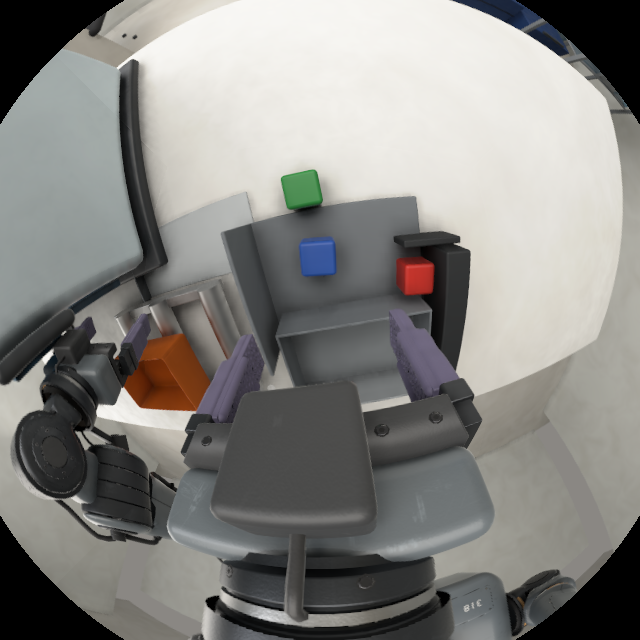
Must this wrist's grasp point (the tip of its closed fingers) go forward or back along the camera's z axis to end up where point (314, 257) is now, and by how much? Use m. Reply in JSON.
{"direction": "forward", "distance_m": 0.152}

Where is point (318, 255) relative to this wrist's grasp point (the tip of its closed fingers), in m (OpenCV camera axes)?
(-0.004, -0.104, 0.150)

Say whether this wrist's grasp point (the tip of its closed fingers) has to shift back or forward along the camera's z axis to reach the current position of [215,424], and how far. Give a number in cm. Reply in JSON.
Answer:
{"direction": "back", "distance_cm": 8.4}

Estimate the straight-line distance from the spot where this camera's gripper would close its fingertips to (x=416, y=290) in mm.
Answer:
237

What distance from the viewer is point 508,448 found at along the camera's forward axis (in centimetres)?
235.7

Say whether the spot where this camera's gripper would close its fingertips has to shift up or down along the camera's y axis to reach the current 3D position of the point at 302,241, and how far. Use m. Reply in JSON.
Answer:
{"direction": "up", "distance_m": 0.126}

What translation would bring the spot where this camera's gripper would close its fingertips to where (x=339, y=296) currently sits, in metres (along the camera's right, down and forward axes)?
(0.032, -0.055, 0.236)

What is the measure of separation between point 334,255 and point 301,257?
4.7cm

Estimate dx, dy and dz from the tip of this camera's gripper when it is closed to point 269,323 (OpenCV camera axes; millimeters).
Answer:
(-84, -8, 202)

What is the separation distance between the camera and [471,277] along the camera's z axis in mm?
379

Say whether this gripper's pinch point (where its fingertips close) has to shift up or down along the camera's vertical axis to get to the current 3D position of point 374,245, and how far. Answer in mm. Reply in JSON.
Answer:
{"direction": "up", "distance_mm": 136}

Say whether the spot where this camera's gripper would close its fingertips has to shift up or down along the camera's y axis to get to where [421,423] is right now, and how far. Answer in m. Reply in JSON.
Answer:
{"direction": "down", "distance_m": 0.018}

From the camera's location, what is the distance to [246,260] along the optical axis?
0.973 feet

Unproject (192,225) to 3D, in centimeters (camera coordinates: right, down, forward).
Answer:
(-22.5, -16.6, 33.0)

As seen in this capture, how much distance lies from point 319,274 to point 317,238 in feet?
0.189

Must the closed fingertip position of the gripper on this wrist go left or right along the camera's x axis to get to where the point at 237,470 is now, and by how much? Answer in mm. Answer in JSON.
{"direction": "left", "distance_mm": 18}

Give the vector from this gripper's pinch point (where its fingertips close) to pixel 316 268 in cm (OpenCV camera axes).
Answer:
(-0.7, -8.7, 15.9)

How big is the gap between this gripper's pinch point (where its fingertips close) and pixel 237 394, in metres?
0.070

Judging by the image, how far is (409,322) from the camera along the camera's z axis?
128mm

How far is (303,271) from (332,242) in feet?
0.193
